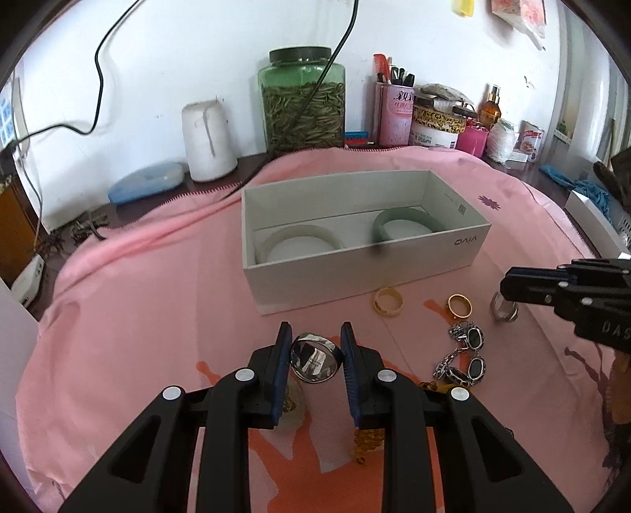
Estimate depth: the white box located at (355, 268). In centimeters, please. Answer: 14.8 cm
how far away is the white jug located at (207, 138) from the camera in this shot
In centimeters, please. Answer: 26.7 cm
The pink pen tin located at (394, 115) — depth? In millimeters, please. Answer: 321 mm
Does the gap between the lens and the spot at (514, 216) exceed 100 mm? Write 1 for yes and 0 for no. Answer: 1
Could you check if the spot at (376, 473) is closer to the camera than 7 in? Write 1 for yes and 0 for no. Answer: 1
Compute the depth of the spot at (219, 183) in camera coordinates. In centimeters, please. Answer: 30.5 cm
